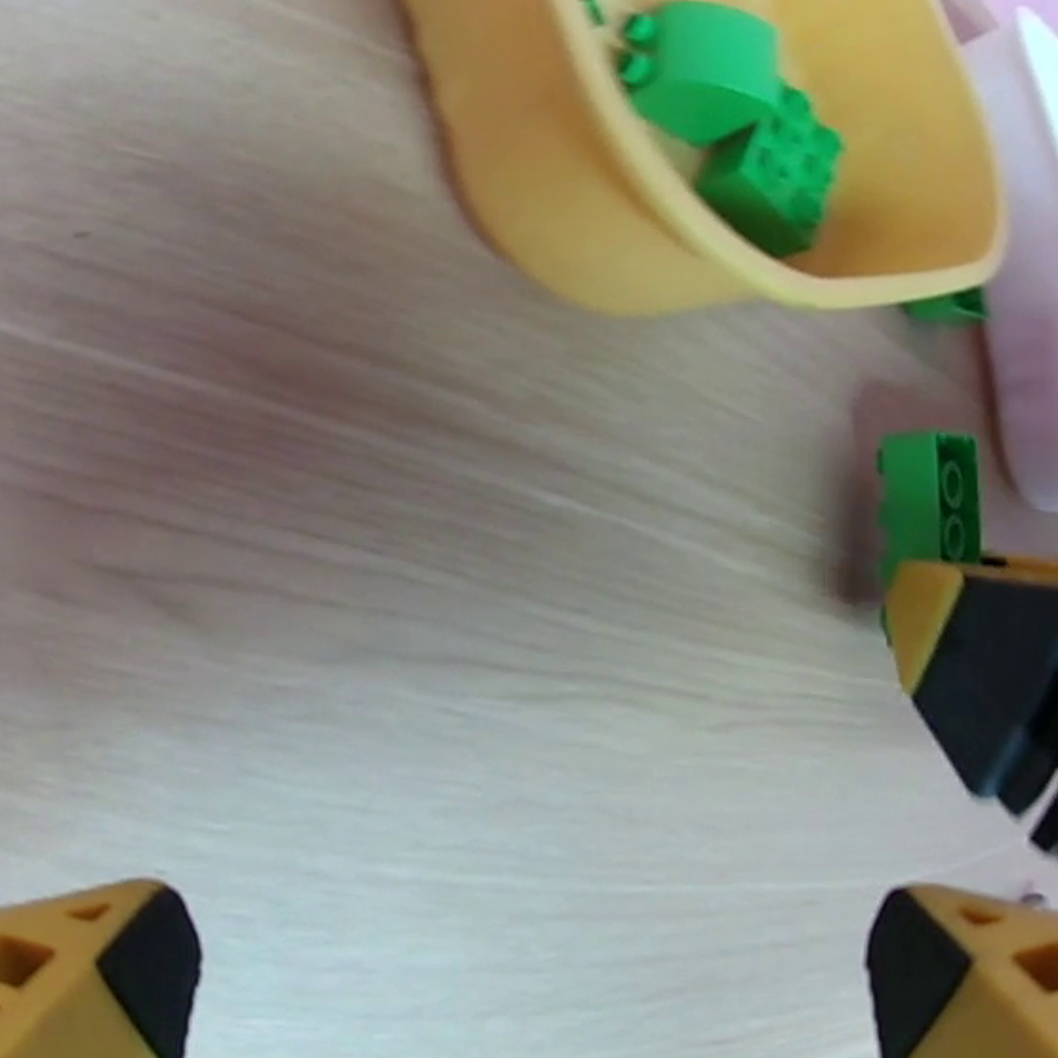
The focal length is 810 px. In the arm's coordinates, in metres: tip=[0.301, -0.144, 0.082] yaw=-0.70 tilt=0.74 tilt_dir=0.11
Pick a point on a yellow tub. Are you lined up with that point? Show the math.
Yellow tub: at (576, 187)
Where the gripper would land if it went straight down: (336, 798)
Error right in the picture ≈ 0.025 m
Error up in the picture ≈ 0.112 m
Picture right, in the arm's axes = (cos(yaw), sin(yaw)) = (cos(-0.70), sin(-0.70)) = (0.765, -0.644)
Picture up, in the arm's axes = (-sin(yaw), cos(yaw)) = (0.644, 0.765)
Move = error right × picture right + error up × picture up = 0.025 × (0.765, -0.644) + 0.112 × (0.644, 0.765) = (0.091, 0.070) m
Goal = tip + move = (0.301, -0.144) + (0.091, 0.070) = (0.392, -0.074) m
Length of the move = √(0.091² + 0.070²) = 0.115 m
Lined up (within 0.02 m)? 0.115 ≥ 0.02, so no
